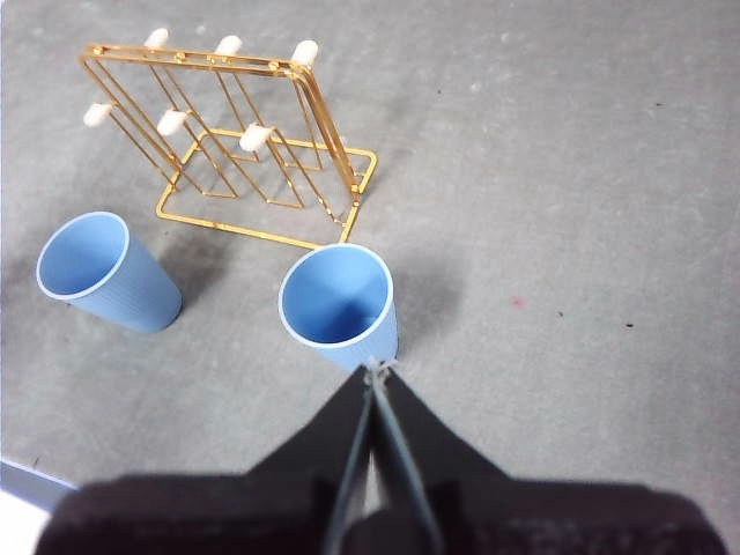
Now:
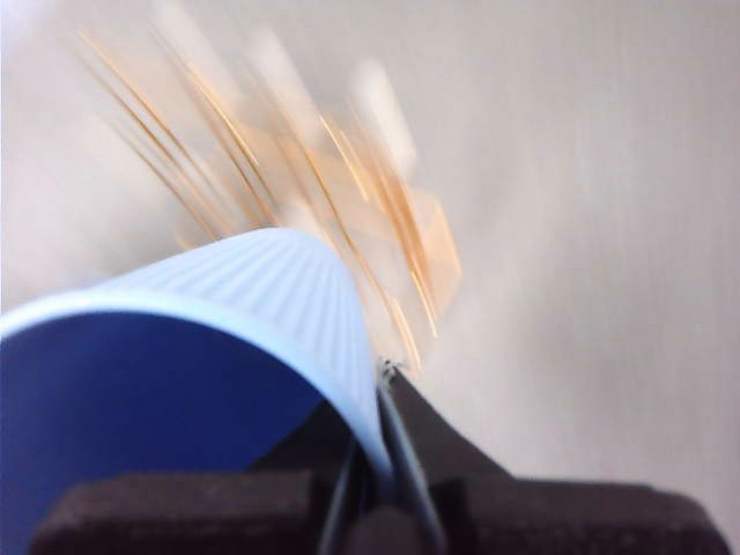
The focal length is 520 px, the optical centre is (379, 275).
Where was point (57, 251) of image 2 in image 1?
[20, 221]
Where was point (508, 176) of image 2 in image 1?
[408, 100]
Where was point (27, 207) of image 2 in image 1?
out of view
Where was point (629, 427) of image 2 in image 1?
[522, 262]
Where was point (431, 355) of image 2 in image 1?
[361, 242]
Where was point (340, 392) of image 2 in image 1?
moved
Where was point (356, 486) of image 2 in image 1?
on the gripper
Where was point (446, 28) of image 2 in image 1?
out of view
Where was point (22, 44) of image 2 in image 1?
out of view
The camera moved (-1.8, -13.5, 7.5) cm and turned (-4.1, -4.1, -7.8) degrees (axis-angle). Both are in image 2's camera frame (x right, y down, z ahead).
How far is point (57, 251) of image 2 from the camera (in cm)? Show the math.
In image 1: (20, 221)
Lens distortion: small
Corrected for the turn = (20, 221) rotated by (4.1, 4.1, 7.8) degrees = (81, 142)
Parallax in y = 142 - 251 = -109 px
Pixels from centre = 142 - 275 = -133 px
Depth = (focal length * move down - pixels from centre * move ahead) / parallax = (520 * (-13.5) - (-133) * 7.5) / (-109) = (-7020 - (-997.5)) / (-109) = -6022.5 / (-109) = 55.3 cm
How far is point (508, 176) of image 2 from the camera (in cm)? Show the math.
In image 1: (408, 100)
Lens distortion: small
Corrected for the turn = (408, 100) rotated by (4.1, 4.1, 7.8) degrees = (474, 64)
Parallax in y = 64 - 176 = -112 px
Pixels from centre = 64 - 275 = -211 px
Depth = (focal length * move down - pixels from centre * move ahead) / parallax = (520 * (-13.5) - (-211) * 7.5) / (-112) = (-7020 - (-1582.5)) / (-112) = -5437.5 / (-112) = 48.5 cm
